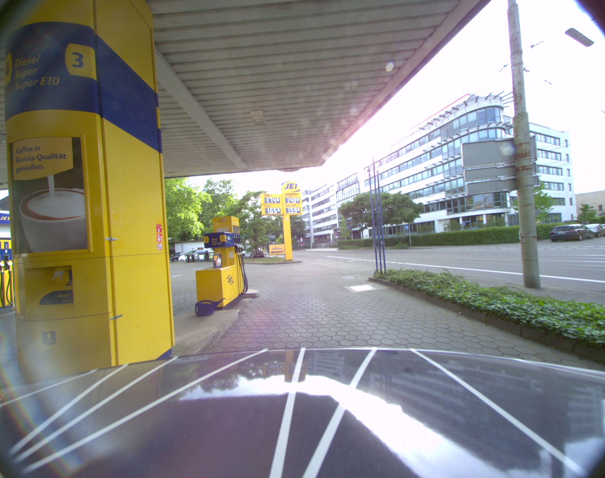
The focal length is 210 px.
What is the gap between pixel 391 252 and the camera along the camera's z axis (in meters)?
25.4

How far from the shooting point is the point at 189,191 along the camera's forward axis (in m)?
35.3

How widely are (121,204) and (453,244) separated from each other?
3238cm

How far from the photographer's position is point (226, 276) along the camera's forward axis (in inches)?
199

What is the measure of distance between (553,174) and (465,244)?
37.3 m

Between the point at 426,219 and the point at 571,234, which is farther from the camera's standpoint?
the point at 426,219

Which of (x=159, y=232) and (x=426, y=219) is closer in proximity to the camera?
(x=159, y=232)

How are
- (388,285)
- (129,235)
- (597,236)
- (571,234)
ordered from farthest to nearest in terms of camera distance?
1. (597,236)
2. (571,234)
3. (388,285)
4. (129,235)

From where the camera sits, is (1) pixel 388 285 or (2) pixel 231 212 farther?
(2) pixel 231 212

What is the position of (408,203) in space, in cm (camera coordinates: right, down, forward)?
(1510, -540, 3050)

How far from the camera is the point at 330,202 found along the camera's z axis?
7031 centimetres

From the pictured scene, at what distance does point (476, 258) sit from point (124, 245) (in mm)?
18322

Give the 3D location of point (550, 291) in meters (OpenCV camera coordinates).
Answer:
(7.19, 1.45, 6.19)

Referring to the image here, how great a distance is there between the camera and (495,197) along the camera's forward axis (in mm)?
6240

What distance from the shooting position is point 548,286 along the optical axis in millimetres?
6970

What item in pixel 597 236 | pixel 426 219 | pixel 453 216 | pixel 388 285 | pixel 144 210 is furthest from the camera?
pixel 426 219

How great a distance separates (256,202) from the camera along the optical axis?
93.0 feet

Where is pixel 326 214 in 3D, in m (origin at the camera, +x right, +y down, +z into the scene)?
(7.84, -9.40, 73.33)

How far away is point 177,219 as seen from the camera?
34.2m

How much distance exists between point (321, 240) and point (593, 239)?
5283 centimetres

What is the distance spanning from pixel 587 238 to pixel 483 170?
1116 inches

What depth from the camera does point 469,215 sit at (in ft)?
106

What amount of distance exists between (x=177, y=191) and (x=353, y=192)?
4101 cm
